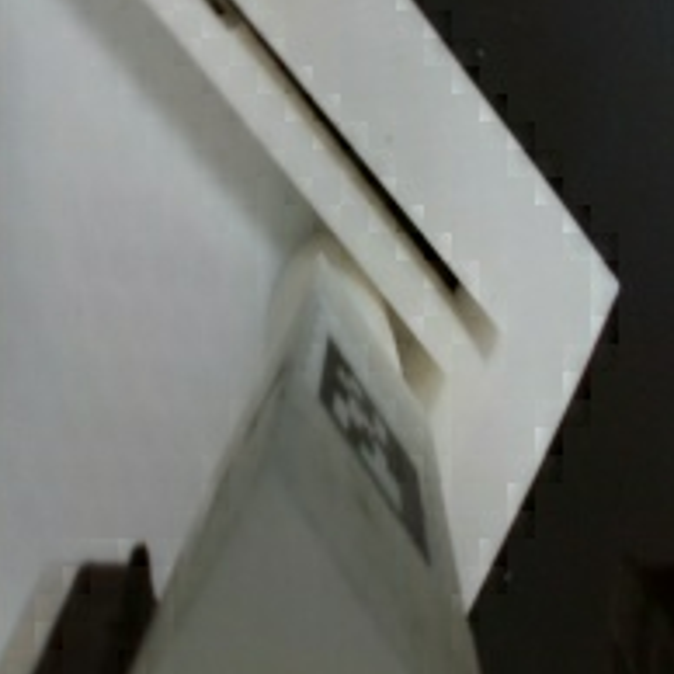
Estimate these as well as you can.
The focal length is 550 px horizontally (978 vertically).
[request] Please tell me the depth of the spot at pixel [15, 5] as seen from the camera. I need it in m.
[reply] It's roughly 0.125 metres from the lens.
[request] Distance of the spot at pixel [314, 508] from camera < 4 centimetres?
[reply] No
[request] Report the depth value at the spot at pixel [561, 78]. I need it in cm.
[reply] Close to 14.1 centimetres.
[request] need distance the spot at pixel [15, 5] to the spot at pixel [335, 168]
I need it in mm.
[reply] About 77 millimetres, straight-line.
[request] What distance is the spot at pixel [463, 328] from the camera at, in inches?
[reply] Depth: 4.8 inches.
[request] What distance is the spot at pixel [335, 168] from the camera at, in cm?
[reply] 11.4 centimetres.
